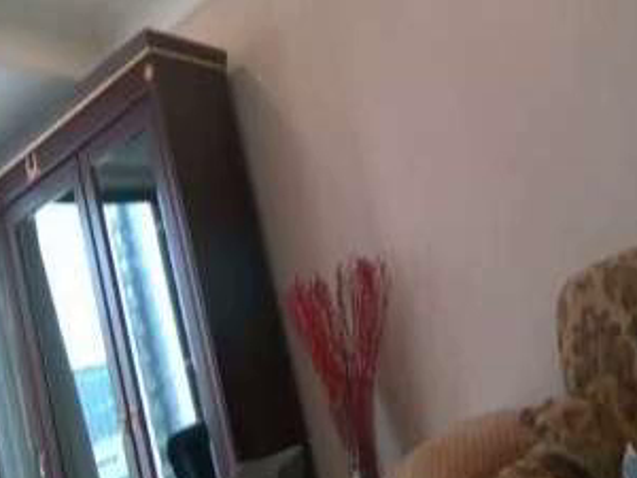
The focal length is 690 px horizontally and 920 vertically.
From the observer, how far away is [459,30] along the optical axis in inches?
93.64

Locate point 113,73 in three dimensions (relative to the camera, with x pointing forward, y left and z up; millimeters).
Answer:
(2760, 757, 470)

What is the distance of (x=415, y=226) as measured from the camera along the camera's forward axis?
8.166ft

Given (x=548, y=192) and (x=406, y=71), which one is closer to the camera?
(x=548, y=192)

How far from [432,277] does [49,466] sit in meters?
1.778

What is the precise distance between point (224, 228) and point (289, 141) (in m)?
0.375

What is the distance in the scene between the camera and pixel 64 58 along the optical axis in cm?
334.1

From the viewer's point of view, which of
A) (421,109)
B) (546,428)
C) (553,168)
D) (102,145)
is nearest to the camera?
(546,428)

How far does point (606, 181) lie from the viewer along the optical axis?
2.077 meters

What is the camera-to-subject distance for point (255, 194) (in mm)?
2938

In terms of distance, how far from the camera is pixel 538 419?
148.7 centimetres

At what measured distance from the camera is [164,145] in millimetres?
2633

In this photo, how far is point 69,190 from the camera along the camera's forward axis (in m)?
3.006

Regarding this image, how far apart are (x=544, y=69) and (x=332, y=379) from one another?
3.563 ft

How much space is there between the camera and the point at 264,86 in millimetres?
2913

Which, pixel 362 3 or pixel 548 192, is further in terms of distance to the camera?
pixel 362 3

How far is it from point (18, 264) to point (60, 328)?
32.5 centimetres

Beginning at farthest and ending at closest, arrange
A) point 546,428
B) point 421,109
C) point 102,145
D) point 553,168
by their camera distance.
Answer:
point 102,145 > point 421,109 > point 553,168 > point 546,428

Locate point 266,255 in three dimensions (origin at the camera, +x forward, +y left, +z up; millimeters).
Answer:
(2881, 196, -52)

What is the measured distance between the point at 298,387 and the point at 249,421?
31.4 centimetres

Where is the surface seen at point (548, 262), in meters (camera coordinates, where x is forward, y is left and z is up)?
(2.187, -0.761, -0.057)

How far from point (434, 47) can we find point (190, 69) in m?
0.989

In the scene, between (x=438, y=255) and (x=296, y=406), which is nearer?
(x=438, y=255)
